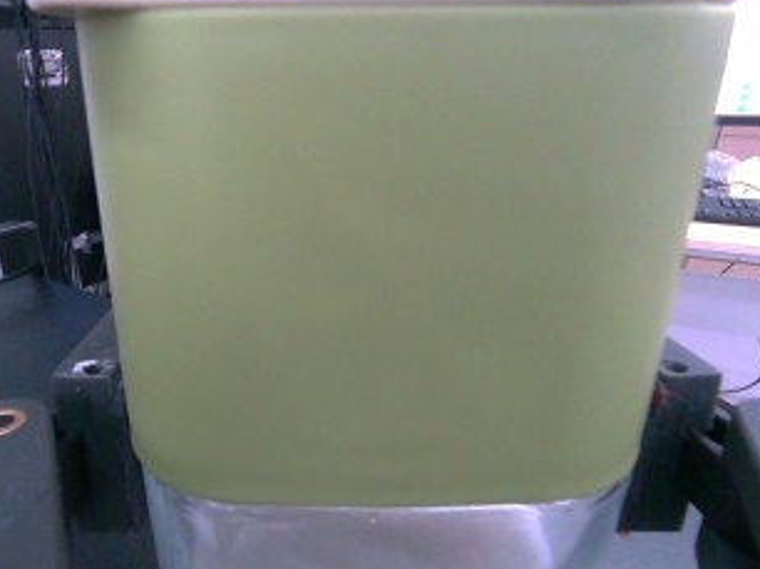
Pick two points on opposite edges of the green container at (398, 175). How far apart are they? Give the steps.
Real size ≈ 6.0 cm
Edge pixels: (110, 258), (681, 251)
Size in pixels = sqrt((681 - 110)^2 + (258 - 251)^2) = 571 px
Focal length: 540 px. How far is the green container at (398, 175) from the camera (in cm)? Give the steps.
Distance from the camera = focal length * real size / size in pixels = 540 * 6.0 / 571 = 5.7 cm
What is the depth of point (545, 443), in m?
0.060
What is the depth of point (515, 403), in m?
0.059
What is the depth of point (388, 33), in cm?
4.8
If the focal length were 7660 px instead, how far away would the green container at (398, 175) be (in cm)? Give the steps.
Distance from the camera = focal length * real size / size in pixels = 7660 * 6.0 / 571 = 80.5 cm
